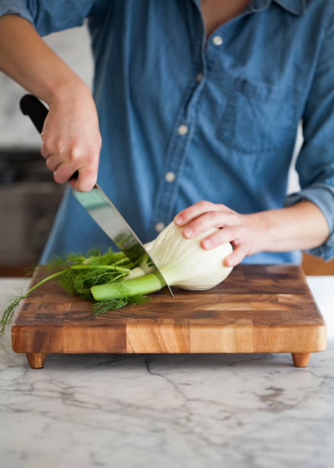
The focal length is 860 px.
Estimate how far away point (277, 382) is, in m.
0.955
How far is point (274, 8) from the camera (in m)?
1.263
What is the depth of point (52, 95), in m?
1.114
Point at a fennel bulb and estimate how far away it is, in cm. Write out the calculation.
Location: (172, 266)
Edges: (91, 290), (231, 248)
Apparent size = √((231 - 91)² + (290 - 248)²) = 146 px
True size ≈ 18.7 cm
Depth = focal length × true size / apparent size = 860 × 18.7 / 146 = 110.2 cm
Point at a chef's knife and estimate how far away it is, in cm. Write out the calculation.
Location: (97, 199)
Edges: (22, 97), (172, 295)
Apparent size = √((172 - 22)² + (295 - 97)²) = 248 px
True size ≈ 32.7 cm
Depth = focal length × true size / apparent size = 860 × 32.7 / 248 = 113.4 cm
